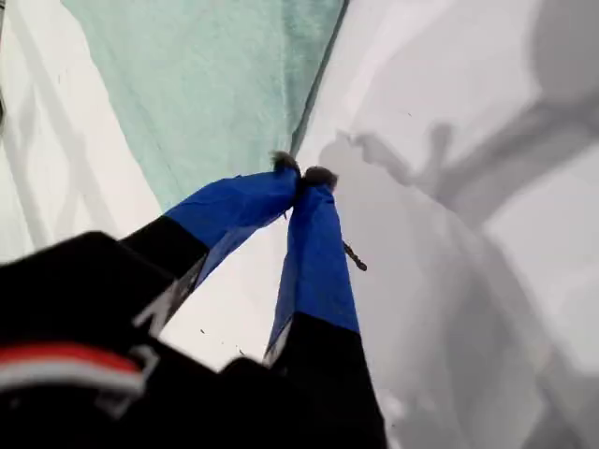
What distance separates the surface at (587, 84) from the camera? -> The range from the camera to the surface at (587, 84) is 126 mm.
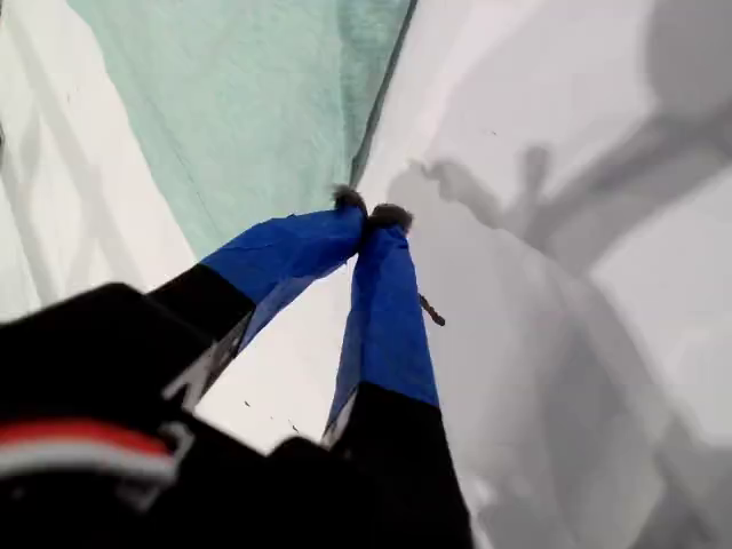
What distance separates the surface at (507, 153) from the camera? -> The range from the camera to the surface at (507, 153) is 161 mm.
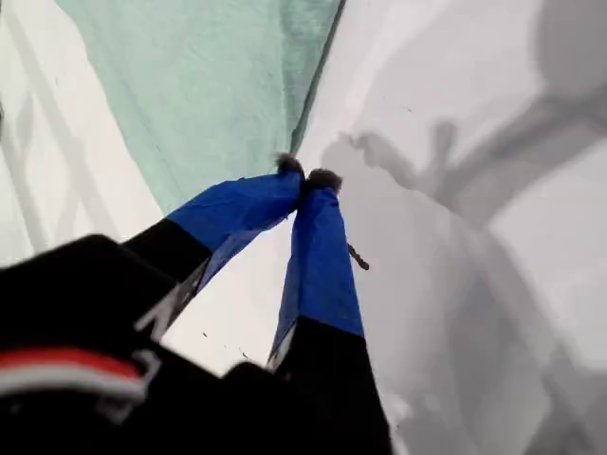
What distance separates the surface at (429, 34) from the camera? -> The range from the camera to the surface at (429, 34) is 155 mm.
